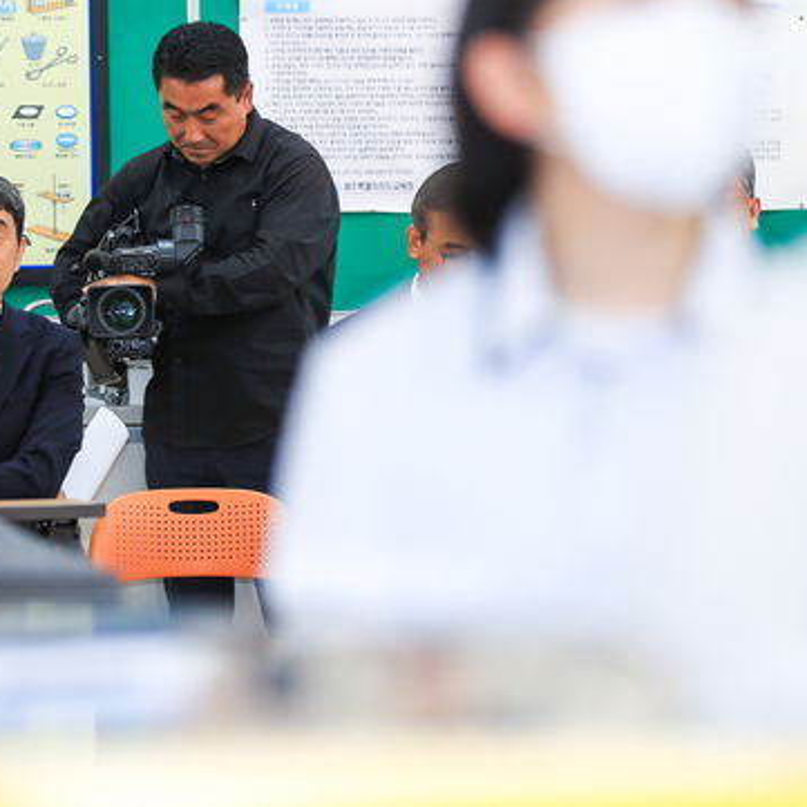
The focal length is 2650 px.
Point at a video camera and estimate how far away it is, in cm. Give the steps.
Position in the image: (133, 302)
Edges: (90, 369), (179, 204)
Size in pixels = √((179 - 90)² + (369 - 204)²) = 187 px
Actual size ≈ 34.2 cm
Distance = focal length · actual size / size in pixels = 2650 · 34.2 / 187 = 484.7 cm
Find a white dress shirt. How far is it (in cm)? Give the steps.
Position in the image: (490, 452)
Edges: (276, 595), (749, 269)
Size in pixels = √((749 - 276)² + (595 - 269)²) = 574 px
Actual size ≈ 57.1 cm
Distance = focal length · actual size / size in pixels = 2650 · 57.1 / 574 = 263.6 cm
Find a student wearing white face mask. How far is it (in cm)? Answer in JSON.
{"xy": [546, 305], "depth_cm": 263.4}
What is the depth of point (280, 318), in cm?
510.5
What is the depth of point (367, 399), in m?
2.67
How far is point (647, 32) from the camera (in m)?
2.58
